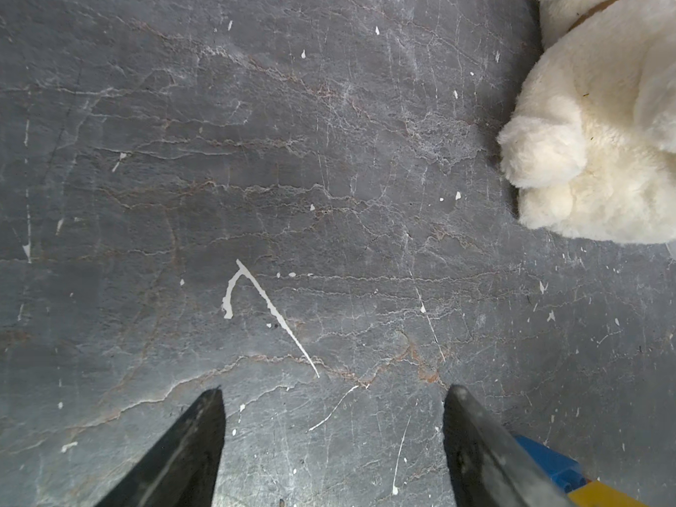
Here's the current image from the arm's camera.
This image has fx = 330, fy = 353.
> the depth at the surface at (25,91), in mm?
about 120 millimetres
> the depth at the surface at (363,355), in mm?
about 191 millimetres
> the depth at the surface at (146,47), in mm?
about 140 millimetres
